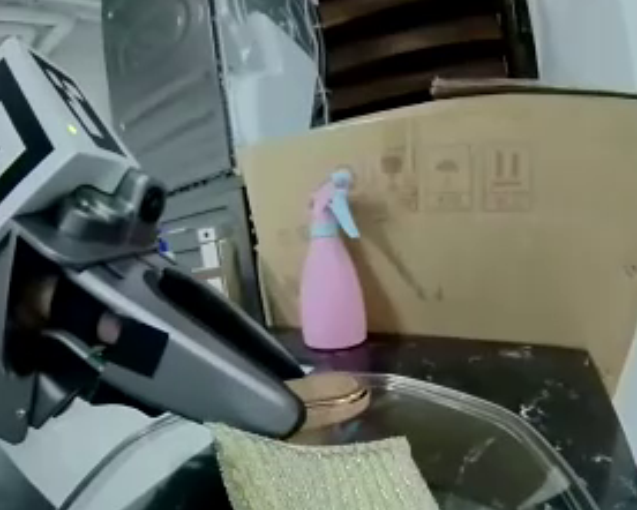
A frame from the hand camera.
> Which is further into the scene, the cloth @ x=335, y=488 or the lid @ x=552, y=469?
I'd go with the lid.
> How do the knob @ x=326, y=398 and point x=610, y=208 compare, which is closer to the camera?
The nearer one is the knob @ x=326, y=398.
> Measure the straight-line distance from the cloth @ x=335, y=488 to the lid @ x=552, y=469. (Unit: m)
About 0.15 m apart.
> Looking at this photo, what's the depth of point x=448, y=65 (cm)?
Somewhere near 204 cm.
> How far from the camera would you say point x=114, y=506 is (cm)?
I'd estimate 16 cm.
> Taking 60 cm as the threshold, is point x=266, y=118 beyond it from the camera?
yes
